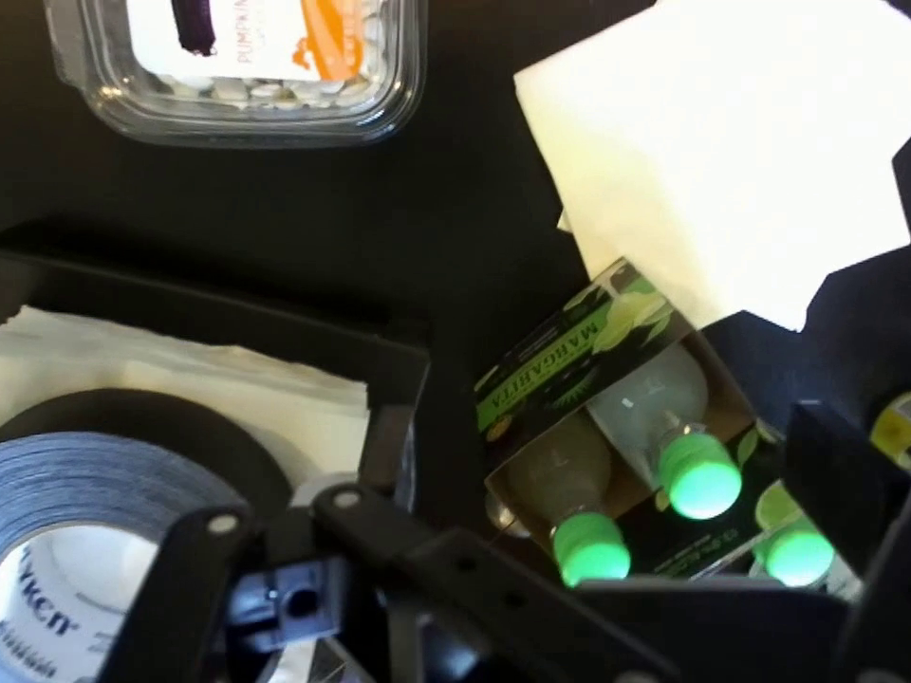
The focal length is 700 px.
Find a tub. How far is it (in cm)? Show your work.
Position in the image: (269, 125)
Edges: (58, 74), (424, 74)
Span in pixels = 424 - 58 = 366 px
Real span ~ 15.2 cm
Distance from the camera = focal length * real span / span in pixels = 700 * 15.2 / 366 = 29.1 cm
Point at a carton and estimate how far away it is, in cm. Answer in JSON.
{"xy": [539, 374], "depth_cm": 34.5}
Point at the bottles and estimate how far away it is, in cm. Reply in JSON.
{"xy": [653, 389], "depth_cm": 29.8}
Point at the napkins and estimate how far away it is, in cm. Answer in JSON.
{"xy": [724, 153], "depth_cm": 37.9}
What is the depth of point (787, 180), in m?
0.387
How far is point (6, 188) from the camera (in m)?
0.355
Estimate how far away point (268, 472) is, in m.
0.306
